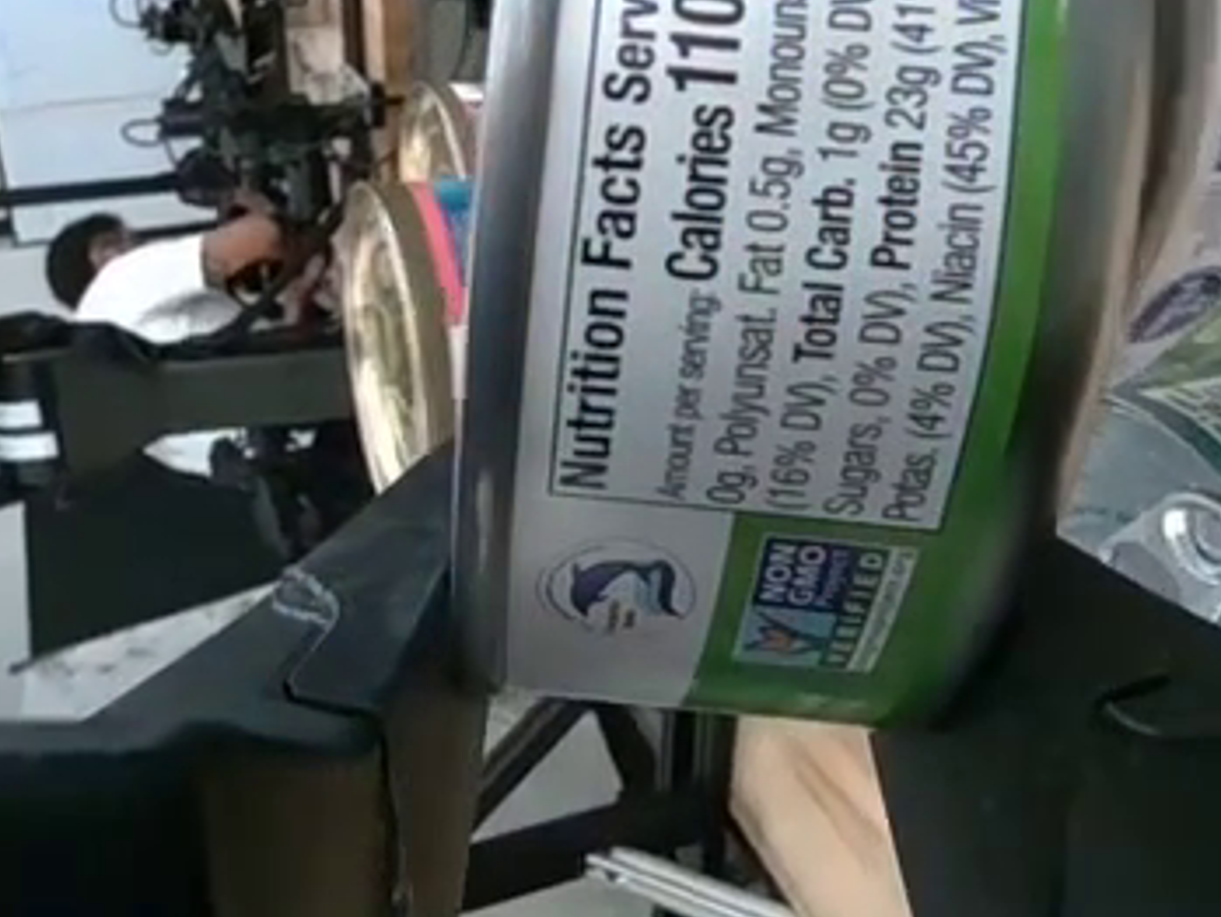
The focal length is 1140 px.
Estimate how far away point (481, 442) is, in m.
0.06
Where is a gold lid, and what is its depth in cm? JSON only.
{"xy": [390, 285], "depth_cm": 27.0}
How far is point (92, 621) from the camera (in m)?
3.92
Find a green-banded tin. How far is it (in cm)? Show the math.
Pixel: (816, 120)
Opposite edges: (488, 161), (1133, 209)
Apparent span = √((1133 - 488)² + (209 - 161)²) = 647 px
Physical span ≈ 3.5 cm
Distance = focal length × physical span / apparent span = 1140 × 3.5 / 647 = 6.2 cm
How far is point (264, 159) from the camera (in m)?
1.64
